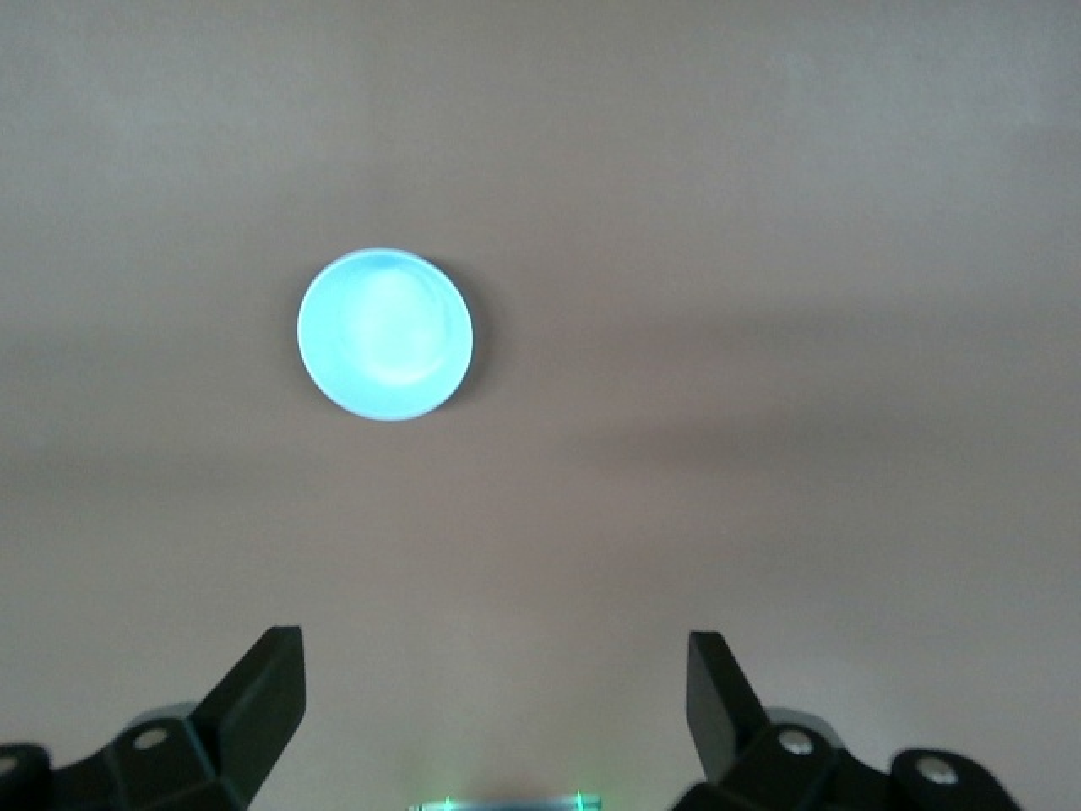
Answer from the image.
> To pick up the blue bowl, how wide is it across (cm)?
12 centimeters
